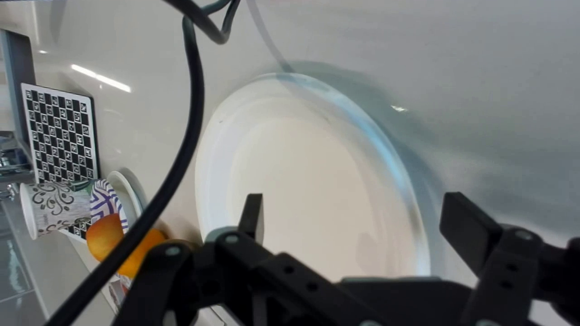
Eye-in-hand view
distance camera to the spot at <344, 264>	0.230 meters.
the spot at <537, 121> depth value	0.142 meters.
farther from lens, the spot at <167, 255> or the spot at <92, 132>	The spot at <92, 132>.
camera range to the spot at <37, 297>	0.692 meters.
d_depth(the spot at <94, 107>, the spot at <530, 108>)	0.423 meters.
